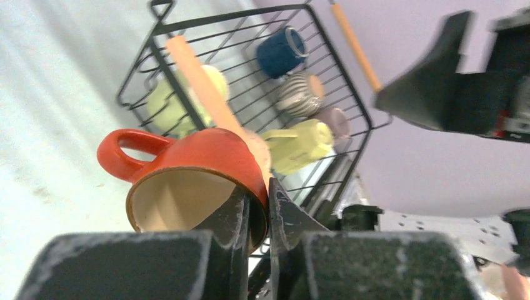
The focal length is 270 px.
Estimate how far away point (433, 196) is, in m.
0.730
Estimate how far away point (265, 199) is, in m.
0.106
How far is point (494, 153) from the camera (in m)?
0.612
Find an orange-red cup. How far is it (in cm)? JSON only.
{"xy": [203, 164], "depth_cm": 10.6}
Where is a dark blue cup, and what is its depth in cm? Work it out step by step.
Position in the image: (282, 53)
Edges: (260, 67), (302, 38)
Span in pixels = √((302 - 260)² + (67 - 38)²) = 51 px
True span ≈ 11.0 cm
Depth = focal length · true span / span in pixels = 270 · 11.0 / 51 = 58.2 cm
